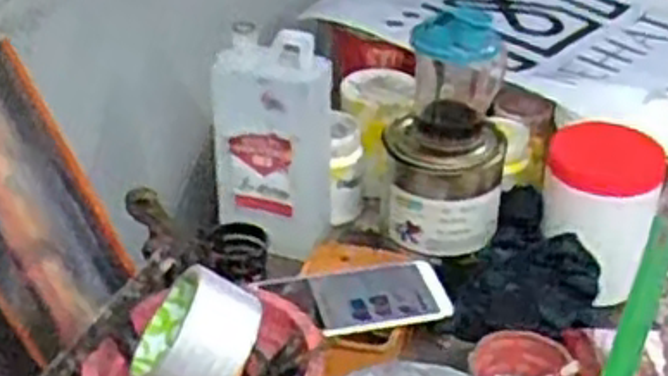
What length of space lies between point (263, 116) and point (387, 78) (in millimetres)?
190

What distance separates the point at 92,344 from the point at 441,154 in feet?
1.134

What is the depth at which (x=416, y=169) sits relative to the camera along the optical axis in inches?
34.71

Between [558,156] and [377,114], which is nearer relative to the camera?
[558,156]

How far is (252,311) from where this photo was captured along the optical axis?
26.29 inches

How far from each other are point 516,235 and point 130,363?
1.207ft

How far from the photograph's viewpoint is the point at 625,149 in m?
0.926

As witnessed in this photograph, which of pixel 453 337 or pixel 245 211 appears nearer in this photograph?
pixel 453 337

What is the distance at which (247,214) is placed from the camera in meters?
0.989

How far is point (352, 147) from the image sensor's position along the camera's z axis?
1.002 metres

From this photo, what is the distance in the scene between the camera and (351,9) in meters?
1.170

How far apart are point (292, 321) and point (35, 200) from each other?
0.698 ft

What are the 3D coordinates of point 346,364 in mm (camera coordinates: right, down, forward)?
(9, 137, 792)

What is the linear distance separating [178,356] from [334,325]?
0.183m

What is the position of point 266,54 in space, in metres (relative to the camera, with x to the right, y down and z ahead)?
(-0.058, -0.115, 0.892)

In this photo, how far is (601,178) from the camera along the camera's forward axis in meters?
0.905

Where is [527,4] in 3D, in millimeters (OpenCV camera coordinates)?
(215, -205, 1138)

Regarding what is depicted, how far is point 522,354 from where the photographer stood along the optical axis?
819 millimetres

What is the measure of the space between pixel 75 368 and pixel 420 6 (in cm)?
63.2

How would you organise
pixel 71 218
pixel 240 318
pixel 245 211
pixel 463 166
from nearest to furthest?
pixel 240 318 → pixel 71 218 → pixel 463 166 → pixel 245 211

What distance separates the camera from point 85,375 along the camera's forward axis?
660mm

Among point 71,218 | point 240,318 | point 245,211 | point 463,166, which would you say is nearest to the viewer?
point 240,318

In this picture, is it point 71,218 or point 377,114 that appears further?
point 377,114
